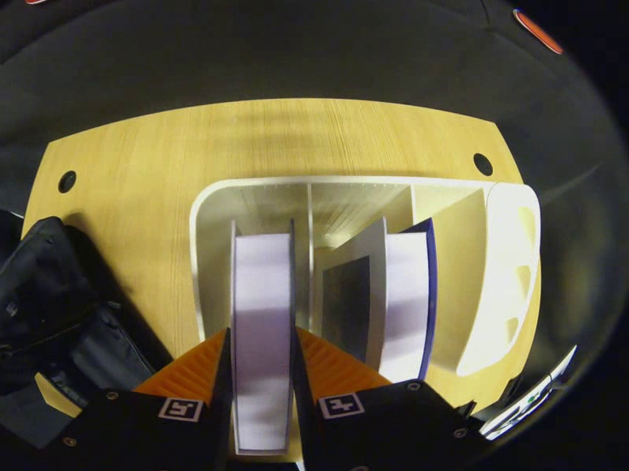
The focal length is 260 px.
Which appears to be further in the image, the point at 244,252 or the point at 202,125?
the point at 202,125

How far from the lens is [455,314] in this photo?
23.5cm

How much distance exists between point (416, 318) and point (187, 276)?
0.301 m

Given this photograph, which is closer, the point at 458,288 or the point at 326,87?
the point at 458,288

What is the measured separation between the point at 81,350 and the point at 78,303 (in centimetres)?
10.9

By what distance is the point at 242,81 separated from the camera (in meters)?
0.327

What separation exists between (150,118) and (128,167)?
0.126 metres

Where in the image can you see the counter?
(140, 166)

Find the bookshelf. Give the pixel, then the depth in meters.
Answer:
(221, 205), 0.186 meters

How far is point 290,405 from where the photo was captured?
118 millimetres

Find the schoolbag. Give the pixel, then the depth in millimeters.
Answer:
(54, 308), 200 millimeters

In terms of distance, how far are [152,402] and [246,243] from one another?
0.339ft

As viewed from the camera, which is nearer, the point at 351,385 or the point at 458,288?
the point at 351,385

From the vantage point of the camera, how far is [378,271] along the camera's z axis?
0.132 metres

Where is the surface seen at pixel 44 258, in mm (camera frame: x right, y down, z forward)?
(-382, 46, 210)

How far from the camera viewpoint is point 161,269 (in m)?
0.313

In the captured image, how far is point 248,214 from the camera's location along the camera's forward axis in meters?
0.228

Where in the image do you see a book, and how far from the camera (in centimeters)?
(261, 308), 13.3 centimeters

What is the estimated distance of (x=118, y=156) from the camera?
340 millimetres

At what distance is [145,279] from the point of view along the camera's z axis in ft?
1.005

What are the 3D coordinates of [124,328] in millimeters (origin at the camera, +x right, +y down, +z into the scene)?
(-245, 149, 251)
